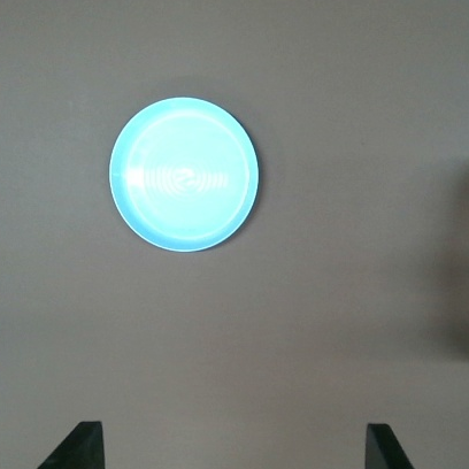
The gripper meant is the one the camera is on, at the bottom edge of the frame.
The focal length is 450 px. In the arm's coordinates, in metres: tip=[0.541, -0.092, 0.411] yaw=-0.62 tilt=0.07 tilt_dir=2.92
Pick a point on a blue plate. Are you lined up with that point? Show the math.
Blue plate: at (183, 160)
Spot straight below the gripper: (274, 291)
Offset right in the picture: about -0.109 m
Offset up in the picture: about 0.167 m
Picture right, in the arm's axes = (cos(yaw), sin(yaw)) = (cos(-0.62), sin(-0.62)) = (0.814, -0.581)
Picture up, in the arm's axes = (-sin(yaw), cos(yaw)) = (0.581, 0.814)
Move = offset right * picture right + offset up * picture up = -0.109 * (0.814, -0.581) + 0.167 * (0.581, 0.814) = (0.008, 0.199) m
Goal = tip + move = (0.541, -0.092) + (0.008, 0.199) = (0.549, 0.107) m
Length of the move = sqrt(0.008^2 + 0.199^2) = 0.199 m
Lined up (within 0.02 m)? 0.199 >= 0.02, so no
